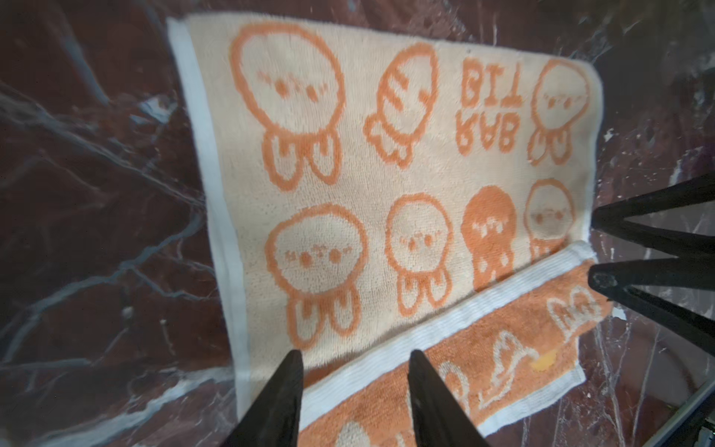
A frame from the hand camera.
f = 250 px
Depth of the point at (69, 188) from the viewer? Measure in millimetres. The range from the camera to the point at (69, 188) is 95 millimetres.
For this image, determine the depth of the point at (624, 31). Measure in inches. The point at (624, 31) appears at a camera distance of 8.9 inches.
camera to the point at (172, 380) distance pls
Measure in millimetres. The point at (172, 380) has a depth from the camera of 110 millimetres.
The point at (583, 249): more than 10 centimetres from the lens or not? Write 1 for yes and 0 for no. 1
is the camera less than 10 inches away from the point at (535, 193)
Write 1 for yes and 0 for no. 1
